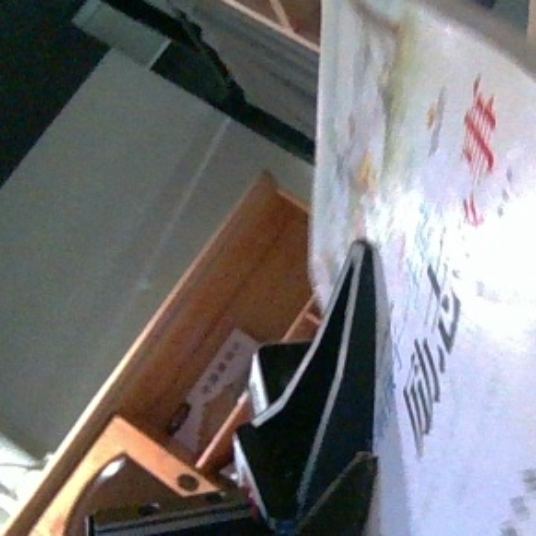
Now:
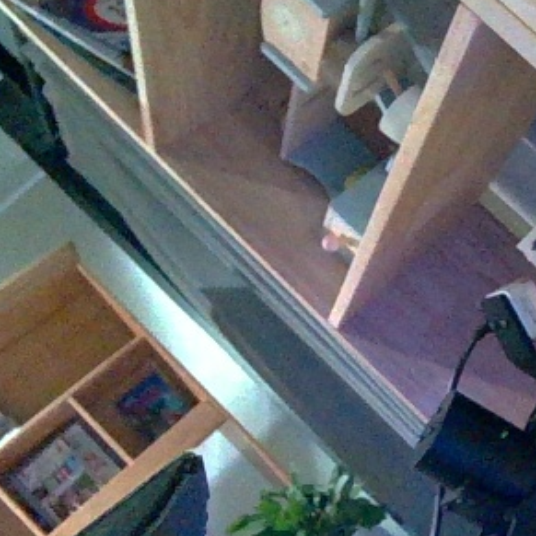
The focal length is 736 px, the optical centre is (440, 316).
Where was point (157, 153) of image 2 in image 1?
[296, 32]
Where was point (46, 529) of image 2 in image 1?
hidden
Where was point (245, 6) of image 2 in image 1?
out of view
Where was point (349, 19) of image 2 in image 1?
out of view
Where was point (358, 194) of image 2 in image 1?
out of view
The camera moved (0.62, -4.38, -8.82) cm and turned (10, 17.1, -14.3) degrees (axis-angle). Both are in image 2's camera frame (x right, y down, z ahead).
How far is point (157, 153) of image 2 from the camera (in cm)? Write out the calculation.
In image 1: (296, 32)
Lens distortion: small
With the camera's turn undone = (296, 32) rotated by (-10, -17.1, 14.3) degrees = (129, 97)
Disparity in y = 97 - 153 = -56 px
Pixels from centre = 97 - 316 = -219 px
Depth = (focal length * move down - pixels from centre * move ahead) / disparity = (736 * (-4.38) - (-219) * (-8.82)) / (-56) = (-3223.68 - 1931.58) / (-56) = -5155.26 / (-56) = 92.1 cm
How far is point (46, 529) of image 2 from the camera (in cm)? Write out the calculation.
In image 1: hidden, so can't triangulate
Depth by eye ≈ 166.0 cm
